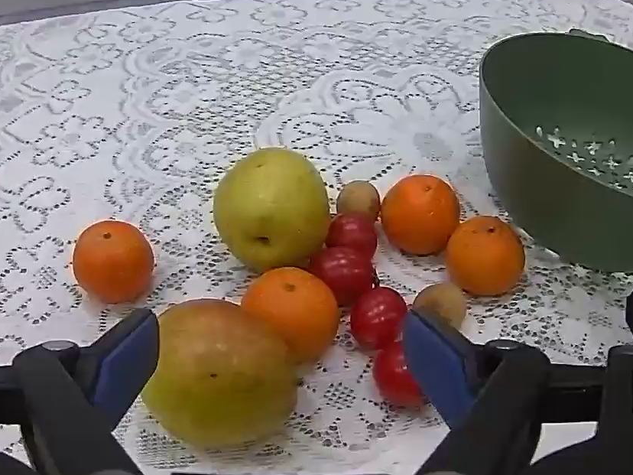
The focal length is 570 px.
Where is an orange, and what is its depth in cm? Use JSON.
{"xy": [420, 213], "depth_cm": 30.8}
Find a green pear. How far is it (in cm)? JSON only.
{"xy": [271, 202], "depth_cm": 28.1}
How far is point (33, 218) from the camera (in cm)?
34.9
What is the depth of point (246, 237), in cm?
28.4
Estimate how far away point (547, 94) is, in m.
0.39
